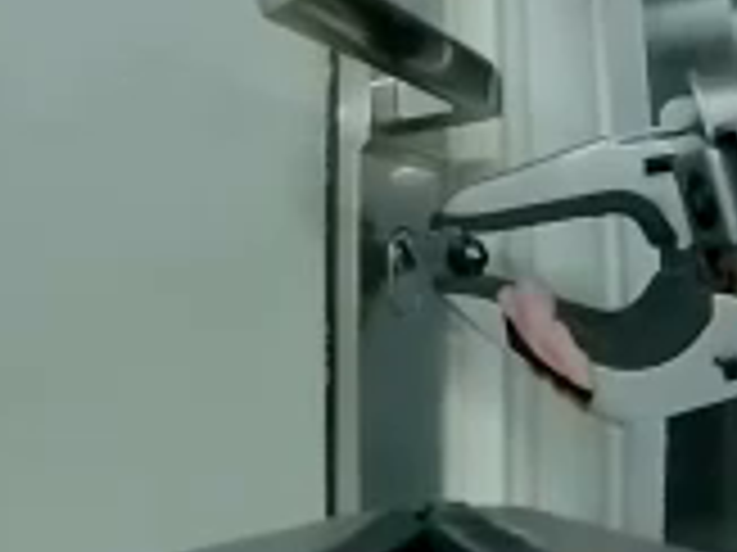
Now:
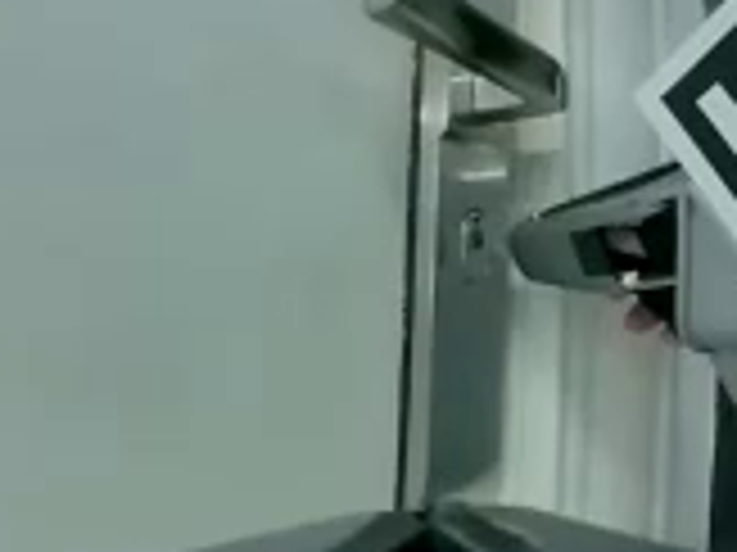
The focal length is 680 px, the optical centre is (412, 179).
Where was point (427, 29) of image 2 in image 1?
[331, 25]
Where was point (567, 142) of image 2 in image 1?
[502, 147]
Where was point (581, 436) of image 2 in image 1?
[525, 437]
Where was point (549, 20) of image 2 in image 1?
[479, 13]
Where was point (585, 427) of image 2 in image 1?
[529, 428]
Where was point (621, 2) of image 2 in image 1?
out of view
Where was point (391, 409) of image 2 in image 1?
[317, 440]
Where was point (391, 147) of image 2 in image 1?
[306, 153]
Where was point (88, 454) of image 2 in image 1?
out of view
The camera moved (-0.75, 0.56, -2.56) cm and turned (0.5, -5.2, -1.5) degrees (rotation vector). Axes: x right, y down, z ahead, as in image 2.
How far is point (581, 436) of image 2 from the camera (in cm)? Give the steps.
Match in image 1: (525, 437)
Lens distortion: too large to triangulate
Depth by eye ≈ 35.7 cm
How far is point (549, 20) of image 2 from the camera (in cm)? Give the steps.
Match in image 1: (479, 13)
Lens distortion: small
Without the rotation = (479, 13) rotated by (-0.5, 5.2, 1.5) degrees = (546, 20)
Shift in x = 546 − 549 = -3 px, too small to triangulate
Depth by eye ≈ 38.9 cm
